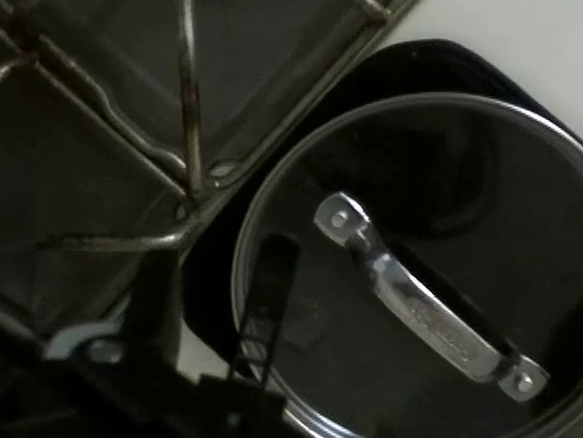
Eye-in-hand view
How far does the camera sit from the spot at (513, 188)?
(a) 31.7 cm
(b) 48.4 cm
a
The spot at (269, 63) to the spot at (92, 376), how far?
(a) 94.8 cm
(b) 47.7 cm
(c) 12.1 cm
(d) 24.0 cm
d
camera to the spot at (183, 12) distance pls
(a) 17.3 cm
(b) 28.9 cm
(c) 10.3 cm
b
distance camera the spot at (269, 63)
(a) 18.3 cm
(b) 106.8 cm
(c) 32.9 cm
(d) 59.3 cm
c
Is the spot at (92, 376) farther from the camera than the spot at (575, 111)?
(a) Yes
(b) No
b
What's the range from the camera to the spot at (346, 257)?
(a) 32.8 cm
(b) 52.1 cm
a
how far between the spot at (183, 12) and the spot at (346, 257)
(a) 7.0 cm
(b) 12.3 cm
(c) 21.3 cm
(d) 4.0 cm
b
